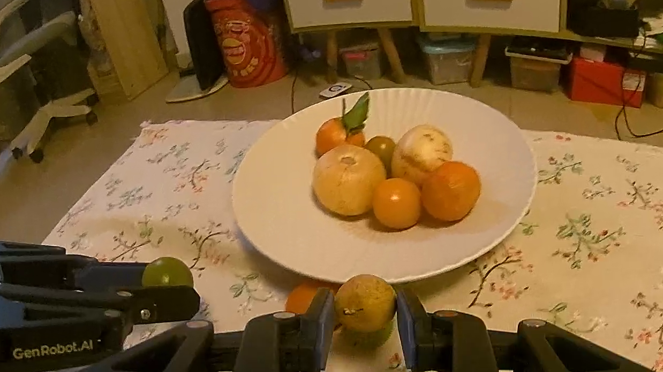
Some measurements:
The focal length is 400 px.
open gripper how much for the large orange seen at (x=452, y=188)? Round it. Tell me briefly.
I'd say 3 cm.
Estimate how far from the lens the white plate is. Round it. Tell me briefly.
Its depth is about 26 cm.
